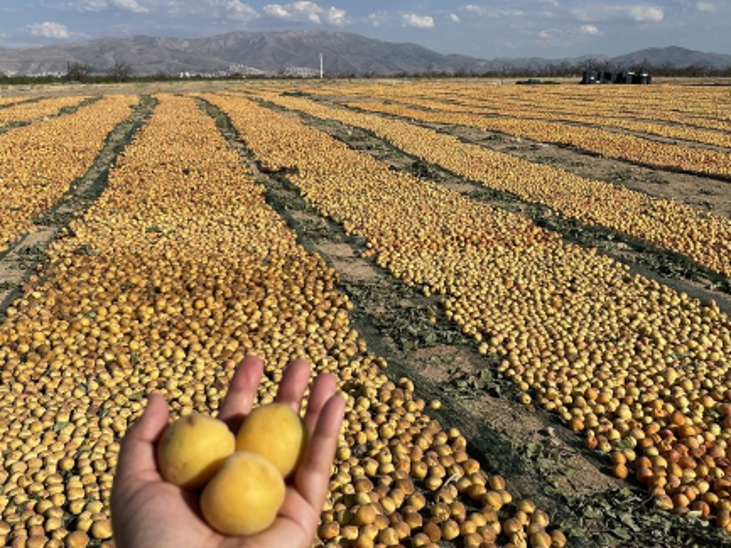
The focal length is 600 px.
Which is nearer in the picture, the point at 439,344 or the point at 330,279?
the point at 439,344

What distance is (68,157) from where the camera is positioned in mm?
16284

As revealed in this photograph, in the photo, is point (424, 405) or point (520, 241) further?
point (520, 241)

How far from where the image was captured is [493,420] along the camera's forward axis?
4966 millimetres

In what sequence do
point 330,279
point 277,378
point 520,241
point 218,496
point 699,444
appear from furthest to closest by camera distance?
point 520,241, point 330,279, point 277,378, point 699,444, point 218,496

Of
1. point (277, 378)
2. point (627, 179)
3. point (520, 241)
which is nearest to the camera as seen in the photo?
point (277, 378)

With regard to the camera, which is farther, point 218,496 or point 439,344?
point 439,344

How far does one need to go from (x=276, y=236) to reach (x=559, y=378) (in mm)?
5506

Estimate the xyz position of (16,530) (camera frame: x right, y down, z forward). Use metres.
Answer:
(-2.06, 1.51, 3.67)

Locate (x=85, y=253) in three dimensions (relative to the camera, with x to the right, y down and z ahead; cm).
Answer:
(-405, -30, 879)

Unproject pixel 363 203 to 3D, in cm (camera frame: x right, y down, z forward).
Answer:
(-3, -142, 1183)

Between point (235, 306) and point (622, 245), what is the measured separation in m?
6.19

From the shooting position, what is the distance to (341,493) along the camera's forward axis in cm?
399

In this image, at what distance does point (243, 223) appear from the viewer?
34.1 ft

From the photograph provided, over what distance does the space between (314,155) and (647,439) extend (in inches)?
522

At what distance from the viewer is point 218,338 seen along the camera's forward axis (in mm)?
6217

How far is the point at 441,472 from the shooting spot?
13.9 ft

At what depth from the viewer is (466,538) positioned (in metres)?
3.68

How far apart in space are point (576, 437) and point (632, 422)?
496 mm

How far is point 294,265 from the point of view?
832cm

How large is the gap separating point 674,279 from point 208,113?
2380cm

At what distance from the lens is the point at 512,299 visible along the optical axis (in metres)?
7.22

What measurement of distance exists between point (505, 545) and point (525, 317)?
11.0ft
